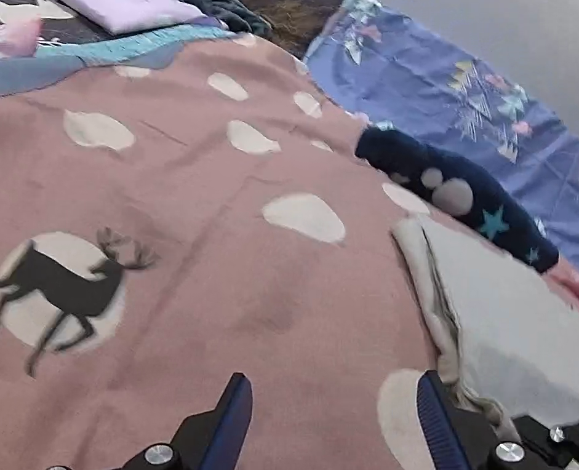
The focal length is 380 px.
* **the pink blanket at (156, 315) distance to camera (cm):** 17.0
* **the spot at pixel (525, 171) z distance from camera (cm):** 107.3
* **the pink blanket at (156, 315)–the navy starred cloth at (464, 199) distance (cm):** 47.1
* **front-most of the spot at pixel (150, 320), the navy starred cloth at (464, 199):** spot at pixel (150, 320)
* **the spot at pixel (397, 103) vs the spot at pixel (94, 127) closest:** spot at pixel (94, 127)
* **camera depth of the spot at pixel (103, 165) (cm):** 24.9
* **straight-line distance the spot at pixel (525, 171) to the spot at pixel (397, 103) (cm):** 48.5
